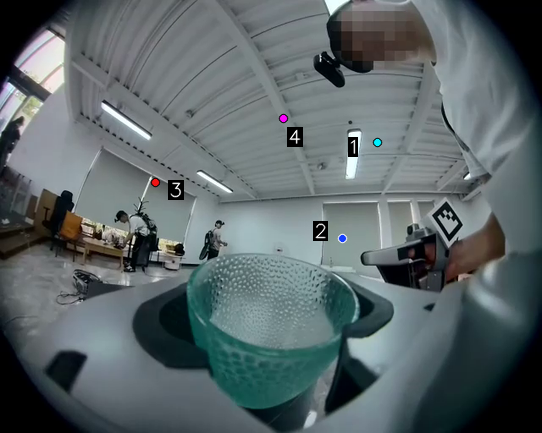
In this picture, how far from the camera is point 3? Around 3.06 m.
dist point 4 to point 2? approx 3.16 m
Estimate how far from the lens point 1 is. Around 1.65 m.
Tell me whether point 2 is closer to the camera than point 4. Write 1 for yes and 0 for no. 0
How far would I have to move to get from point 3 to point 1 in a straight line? It comes to 5.54 m.
